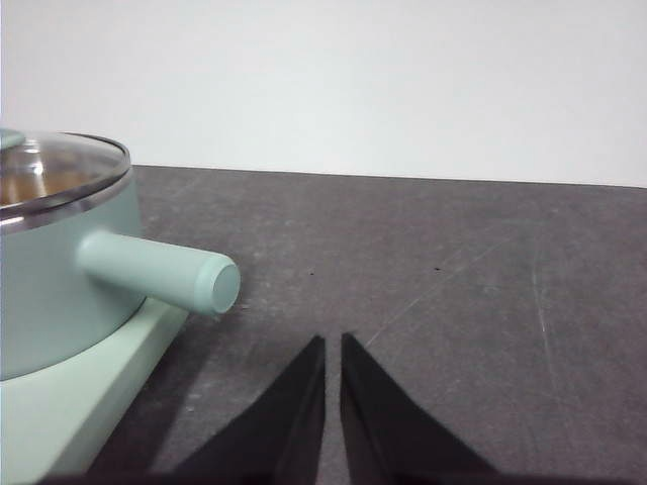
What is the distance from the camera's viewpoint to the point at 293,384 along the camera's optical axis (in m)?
0.09

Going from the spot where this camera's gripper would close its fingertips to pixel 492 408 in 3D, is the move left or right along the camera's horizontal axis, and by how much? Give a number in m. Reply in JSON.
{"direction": "right", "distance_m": 0.105}

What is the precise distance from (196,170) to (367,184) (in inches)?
10.89

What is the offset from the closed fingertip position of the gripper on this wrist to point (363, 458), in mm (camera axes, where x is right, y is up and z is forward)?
(5, -13, -34)

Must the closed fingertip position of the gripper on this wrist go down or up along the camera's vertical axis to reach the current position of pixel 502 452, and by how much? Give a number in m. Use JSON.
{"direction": "down", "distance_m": 0.095}

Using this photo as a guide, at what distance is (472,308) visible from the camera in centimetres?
40.2

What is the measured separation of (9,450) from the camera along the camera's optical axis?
199 millimetres

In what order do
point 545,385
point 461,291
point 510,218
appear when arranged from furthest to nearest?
1. point 510,218
2. point 461,291
3. point 545,385

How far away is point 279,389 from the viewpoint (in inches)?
3.61

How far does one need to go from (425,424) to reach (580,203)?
0.65 metres

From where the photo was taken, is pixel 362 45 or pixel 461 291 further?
pixel 362 45

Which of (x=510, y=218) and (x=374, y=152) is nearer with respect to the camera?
(x=510, y=218)

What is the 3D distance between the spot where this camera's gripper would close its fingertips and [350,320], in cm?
26.3

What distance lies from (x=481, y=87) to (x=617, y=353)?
439 mm

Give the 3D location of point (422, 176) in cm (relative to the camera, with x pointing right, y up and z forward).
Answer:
(14.5, 10.4, 72.9)

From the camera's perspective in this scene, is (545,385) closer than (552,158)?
Yes

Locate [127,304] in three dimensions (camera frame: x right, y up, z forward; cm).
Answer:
(-12.5, -3.9, 28.0)

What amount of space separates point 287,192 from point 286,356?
35.3 cm

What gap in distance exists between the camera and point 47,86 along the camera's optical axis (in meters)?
0.72

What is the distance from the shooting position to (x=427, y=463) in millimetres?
68

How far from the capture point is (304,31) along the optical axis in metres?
0.65

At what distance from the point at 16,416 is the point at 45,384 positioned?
2.2cm

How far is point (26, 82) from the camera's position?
2.370 feet

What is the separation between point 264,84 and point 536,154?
0.43 metres

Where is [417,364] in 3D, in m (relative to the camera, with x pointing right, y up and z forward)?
(0.063, -0.091, 0.336)

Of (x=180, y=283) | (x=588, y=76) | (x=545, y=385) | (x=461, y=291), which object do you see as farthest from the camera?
(x=588, y=76)

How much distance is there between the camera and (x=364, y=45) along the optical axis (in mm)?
654
